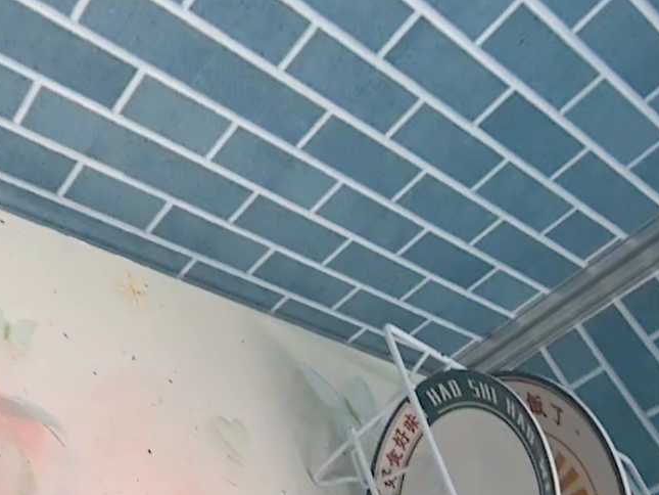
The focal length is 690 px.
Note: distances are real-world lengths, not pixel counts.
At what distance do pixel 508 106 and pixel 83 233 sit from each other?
36.0 centimetres

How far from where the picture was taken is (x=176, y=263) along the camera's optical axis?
64.4 centimetres

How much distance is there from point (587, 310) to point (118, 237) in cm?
53.5

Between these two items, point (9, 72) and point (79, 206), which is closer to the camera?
point (9, 72)

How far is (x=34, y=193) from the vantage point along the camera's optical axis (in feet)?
1.733

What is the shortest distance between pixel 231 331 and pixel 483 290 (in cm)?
33.6

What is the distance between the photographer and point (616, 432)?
0.834 m

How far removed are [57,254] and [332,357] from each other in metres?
0.320

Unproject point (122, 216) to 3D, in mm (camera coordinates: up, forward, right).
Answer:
(28, 581, -172)

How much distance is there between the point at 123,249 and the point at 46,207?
0.087 m

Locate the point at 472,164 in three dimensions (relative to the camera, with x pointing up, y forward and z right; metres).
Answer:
(0.061, 0.708, 0.110)

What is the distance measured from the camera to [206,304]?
0.620 metres

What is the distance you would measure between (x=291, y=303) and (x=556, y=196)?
0.834 feet

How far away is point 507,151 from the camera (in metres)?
0.714

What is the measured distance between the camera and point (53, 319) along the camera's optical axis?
453 mm

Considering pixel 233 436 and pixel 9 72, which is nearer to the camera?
pixel 9 72

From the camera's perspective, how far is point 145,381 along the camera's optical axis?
48.5 cm

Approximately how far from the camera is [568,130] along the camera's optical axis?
28.57 inches

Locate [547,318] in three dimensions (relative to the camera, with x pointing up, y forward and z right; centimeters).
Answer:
(-8.2, 90.5, 22.2)

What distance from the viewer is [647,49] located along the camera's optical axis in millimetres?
694
